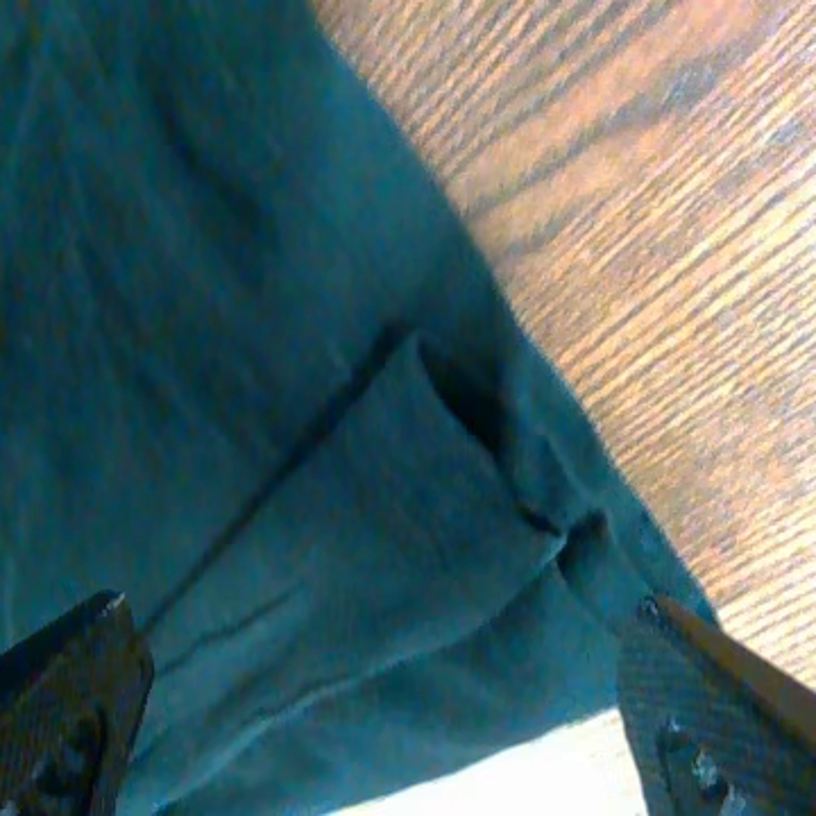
**Question:** Estimate the sideways and vertical offset of the dark fabric @ x=105, y=347 from the gripper's line of sight.
[1] 2.8 in right and 0.2 in up
[2] 2.8 in left and 0.2 in up
**Answer:** [2] 2.8 in left and 0.2 in up

